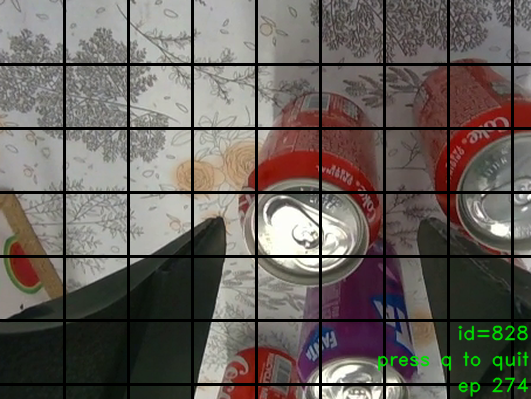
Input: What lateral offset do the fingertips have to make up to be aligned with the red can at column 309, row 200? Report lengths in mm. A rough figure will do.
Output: Left by 5 mm.
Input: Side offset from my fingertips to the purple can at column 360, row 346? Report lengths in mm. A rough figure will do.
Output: Right by 19 mm.
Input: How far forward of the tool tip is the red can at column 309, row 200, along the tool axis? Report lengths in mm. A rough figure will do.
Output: About 25 mm.
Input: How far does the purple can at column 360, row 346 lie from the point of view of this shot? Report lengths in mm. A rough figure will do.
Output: About 227 mm.
